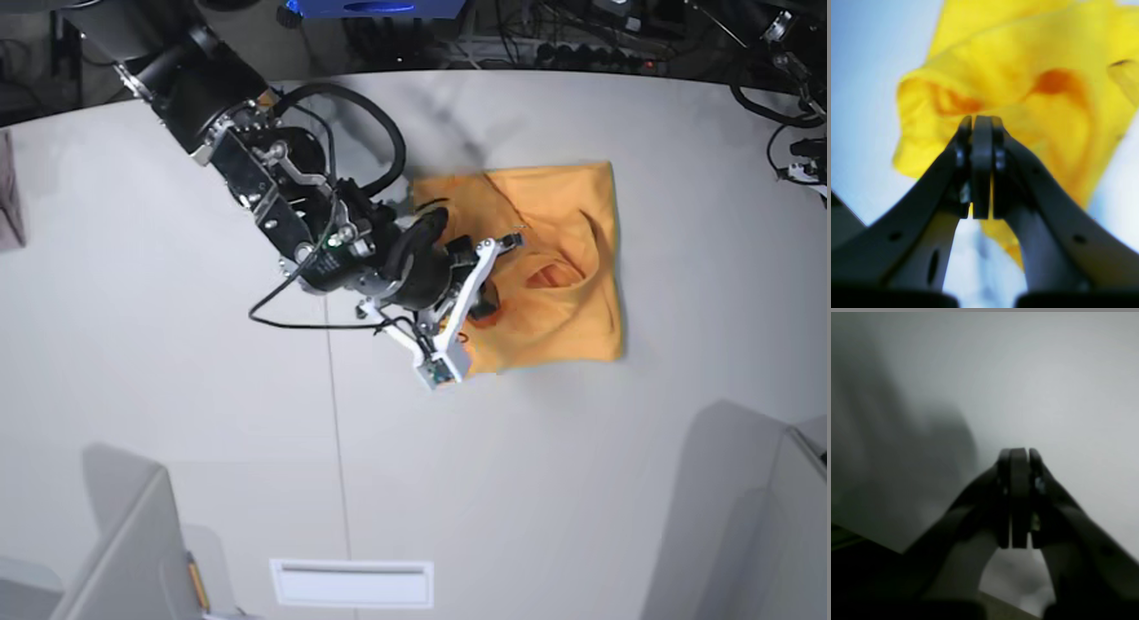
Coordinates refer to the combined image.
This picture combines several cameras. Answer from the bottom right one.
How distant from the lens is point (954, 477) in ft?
0.72

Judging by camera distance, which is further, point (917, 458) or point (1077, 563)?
point (917, 458)

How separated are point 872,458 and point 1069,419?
0.21m

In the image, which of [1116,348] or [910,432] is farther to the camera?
[910,432]

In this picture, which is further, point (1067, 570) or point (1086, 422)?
point (1086, 422)

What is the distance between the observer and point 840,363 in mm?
300

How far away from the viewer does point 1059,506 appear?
0.241ft

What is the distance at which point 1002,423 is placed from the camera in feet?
0.65

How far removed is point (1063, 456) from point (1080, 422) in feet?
0.09

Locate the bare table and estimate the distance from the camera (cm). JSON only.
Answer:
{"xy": [1123, 397], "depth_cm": 15.6}

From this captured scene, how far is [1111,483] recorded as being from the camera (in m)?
0.16

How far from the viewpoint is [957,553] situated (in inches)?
2.61

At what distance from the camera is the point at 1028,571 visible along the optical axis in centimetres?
18.2

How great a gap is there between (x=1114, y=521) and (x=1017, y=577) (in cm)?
8.9

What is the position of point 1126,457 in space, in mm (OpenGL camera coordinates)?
(101, 6, -153)

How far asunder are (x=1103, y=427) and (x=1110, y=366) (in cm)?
4.6

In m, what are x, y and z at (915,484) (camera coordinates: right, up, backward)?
(-0.067, -0.019, -0.239)

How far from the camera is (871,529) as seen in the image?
10.40 inches
